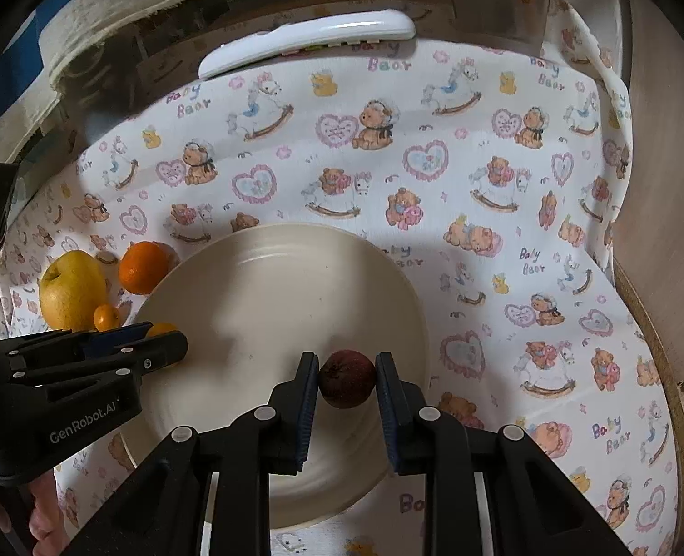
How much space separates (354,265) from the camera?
0.579ft

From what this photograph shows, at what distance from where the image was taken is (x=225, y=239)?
20.3 cm

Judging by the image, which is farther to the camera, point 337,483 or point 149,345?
point 149,345

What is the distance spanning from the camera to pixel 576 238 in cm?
21.2

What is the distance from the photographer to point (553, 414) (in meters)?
0.116

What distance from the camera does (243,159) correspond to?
0.603ft

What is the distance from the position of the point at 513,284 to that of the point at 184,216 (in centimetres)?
28.8

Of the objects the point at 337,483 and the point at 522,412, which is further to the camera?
the point at 522,412

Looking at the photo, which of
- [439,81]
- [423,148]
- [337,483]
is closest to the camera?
[337,483]

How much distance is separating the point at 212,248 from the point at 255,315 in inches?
2.73

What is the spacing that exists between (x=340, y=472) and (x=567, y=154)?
290 mm

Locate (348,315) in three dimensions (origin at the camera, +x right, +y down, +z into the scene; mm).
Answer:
(4, 22, 166)

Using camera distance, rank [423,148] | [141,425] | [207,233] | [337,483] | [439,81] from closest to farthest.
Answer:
[337,483], [141,425], [439,81], [423,148], [207,233]

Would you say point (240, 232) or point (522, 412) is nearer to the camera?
point (522, 412)

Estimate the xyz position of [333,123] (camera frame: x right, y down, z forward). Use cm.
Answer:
(-0.6, -10.5, 16.8)

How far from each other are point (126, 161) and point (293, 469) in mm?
244

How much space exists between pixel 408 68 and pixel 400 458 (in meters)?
0.200

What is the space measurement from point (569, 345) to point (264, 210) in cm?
25.6

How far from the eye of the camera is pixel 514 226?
0.643ft

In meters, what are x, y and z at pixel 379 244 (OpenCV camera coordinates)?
(0.029, -0.027, 0.220)

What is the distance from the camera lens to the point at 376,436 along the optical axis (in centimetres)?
11.2

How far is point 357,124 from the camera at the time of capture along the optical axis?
0.557 ft

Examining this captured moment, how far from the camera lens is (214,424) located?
13.2 cm
